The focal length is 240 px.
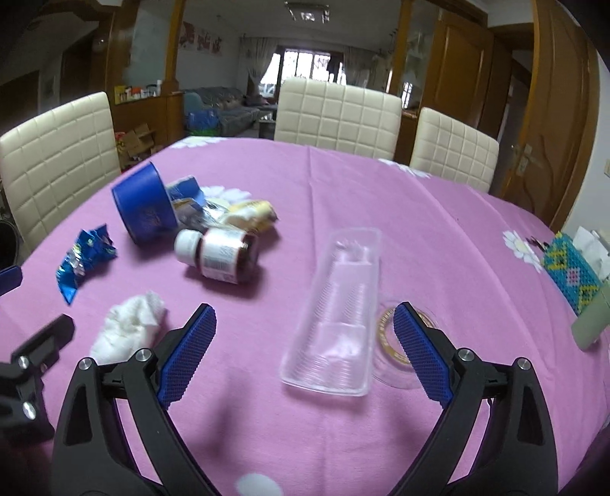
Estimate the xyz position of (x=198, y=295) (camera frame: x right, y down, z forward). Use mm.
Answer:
(-92, 43, 185)

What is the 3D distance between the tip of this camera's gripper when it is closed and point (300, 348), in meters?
0.051

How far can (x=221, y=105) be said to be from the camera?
3769 millimetres

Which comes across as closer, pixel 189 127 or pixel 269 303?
pixel 269 303

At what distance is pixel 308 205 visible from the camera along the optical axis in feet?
1.091

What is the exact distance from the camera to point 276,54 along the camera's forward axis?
14.178 feet

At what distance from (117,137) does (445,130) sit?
2.747 meters

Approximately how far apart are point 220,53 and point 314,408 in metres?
5.577

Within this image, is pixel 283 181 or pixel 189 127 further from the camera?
pixel 189 127

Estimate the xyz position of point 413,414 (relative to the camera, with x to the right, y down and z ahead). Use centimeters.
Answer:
(7.8, 12.1, 12.3)

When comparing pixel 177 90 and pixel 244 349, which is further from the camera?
pixel 177 90

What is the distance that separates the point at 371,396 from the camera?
0.136m

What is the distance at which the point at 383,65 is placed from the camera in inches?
142.49

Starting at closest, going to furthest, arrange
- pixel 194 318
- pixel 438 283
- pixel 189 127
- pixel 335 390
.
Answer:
pixel 194 318 → pixel 335 390 → pixel 438 283 → pixel 189 127

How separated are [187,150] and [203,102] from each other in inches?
151.96

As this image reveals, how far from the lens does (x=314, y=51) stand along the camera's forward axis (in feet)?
13.863

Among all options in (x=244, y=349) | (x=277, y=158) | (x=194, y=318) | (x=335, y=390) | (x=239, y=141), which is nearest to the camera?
(x=194, y=318)

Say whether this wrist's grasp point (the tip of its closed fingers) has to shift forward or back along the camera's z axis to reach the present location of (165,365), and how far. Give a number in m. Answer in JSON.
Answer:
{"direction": "back", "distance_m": 0.066}

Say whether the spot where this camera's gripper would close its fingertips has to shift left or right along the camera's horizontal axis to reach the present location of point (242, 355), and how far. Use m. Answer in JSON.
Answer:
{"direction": "left", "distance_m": 0.045}

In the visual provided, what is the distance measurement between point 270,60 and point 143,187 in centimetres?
619.4

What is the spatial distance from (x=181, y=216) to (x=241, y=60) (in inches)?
249.61

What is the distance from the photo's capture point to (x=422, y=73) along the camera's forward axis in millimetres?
1506

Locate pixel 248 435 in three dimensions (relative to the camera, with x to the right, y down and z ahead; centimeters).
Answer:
(-3.4, 11.5, 10.6)

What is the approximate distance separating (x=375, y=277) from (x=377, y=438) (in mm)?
142

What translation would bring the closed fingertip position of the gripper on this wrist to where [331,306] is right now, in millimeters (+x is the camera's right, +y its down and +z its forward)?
(22, 15, 64)

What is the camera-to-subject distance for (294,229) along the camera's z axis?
28.3cm

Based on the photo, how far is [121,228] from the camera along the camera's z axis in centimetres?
23.4
